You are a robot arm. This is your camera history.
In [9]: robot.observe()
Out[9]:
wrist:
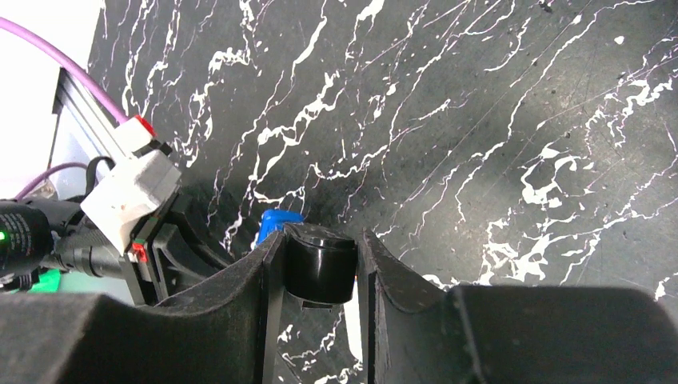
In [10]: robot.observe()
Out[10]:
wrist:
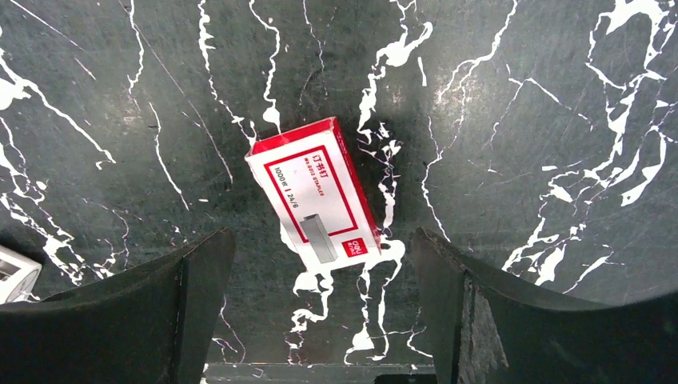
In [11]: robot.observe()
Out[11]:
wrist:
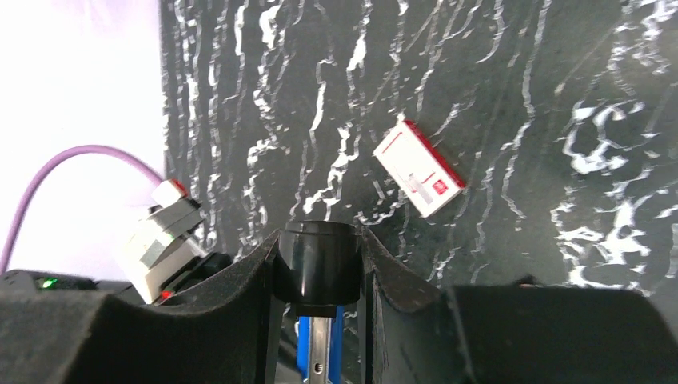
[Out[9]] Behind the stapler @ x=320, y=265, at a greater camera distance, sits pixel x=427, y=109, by 138 mm.
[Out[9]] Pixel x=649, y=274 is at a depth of 213 mm.
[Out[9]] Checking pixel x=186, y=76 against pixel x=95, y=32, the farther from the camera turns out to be pixel x=95, y=32.
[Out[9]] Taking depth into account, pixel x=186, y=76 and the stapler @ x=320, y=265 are 373 mm apart.
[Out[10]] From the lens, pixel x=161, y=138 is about 154 mm away.
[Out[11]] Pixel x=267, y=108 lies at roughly 393 mm from the camera.
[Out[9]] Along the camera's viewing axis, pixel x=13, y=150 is 607 mm out.
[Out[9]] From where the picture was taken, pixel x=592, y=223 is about 225 mm away.
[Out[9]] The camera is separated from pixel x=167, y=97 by 440 mm.
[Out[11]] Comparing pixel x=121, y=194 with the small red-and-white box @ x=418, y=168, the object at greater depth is pixel x=121, y=194.
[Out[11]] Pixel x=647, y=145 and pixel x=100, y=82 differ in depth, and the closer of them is pixel x=647, y=145.
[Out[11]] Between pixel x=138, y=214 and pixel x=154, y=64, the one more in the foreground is pixel x=154, y=64.
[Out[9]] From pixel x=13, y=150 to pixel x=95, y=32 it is 288 mm.
